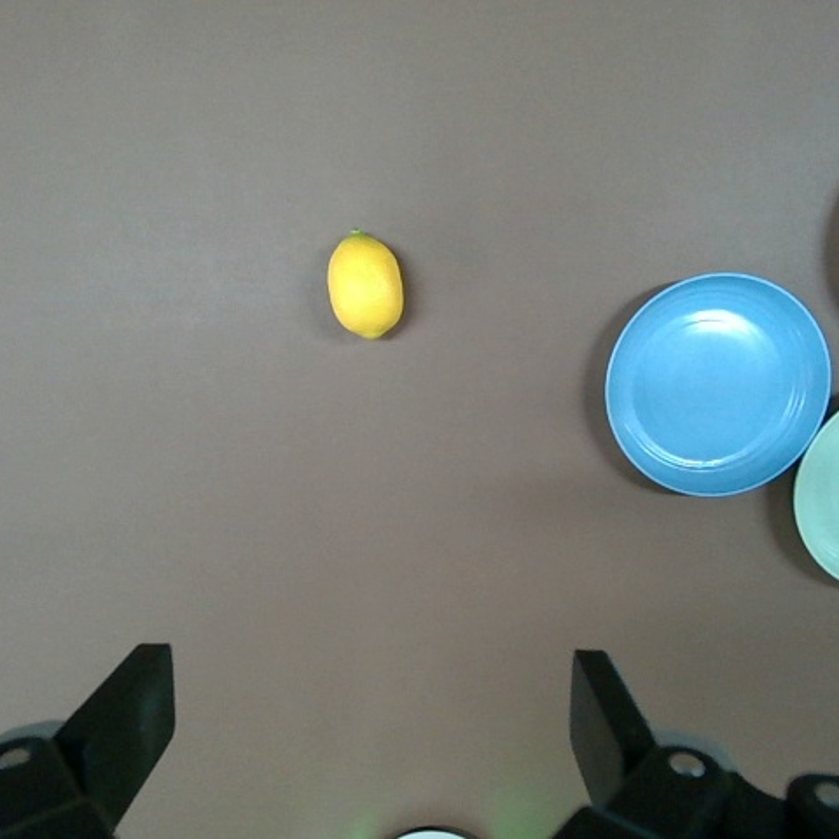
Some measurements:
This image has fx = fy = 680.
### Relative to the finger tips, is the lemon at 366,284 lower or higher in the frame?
Higher

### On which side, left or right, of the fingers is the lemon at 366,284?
Left

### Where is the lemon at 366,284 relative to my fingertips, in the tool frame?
1.2 inches to the left, 5.7 inches up, 15.7 inches forward

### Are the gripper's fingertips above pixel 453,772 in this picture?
Yes

